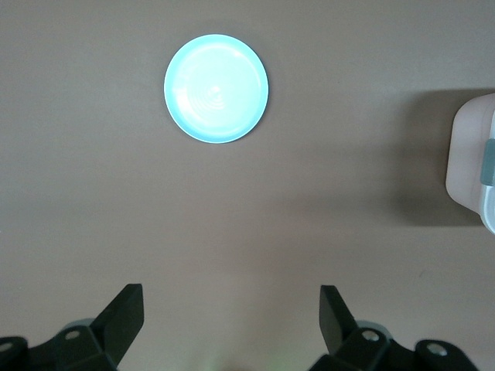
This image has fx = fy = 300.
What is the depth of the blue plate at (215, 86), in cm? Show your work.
Real span ≈ 18.4 cm
Edges: (216, 35), (216, 142)
Span in the image = 142 − 35 = 107 px
Depth = focal length × real span / span in the image = 300 × 18.4 / 107 = 51.6 cm
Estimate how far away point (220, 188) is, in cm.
58.6
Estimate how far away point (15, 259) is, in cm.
63.5
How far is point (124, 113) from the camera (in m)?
0.560
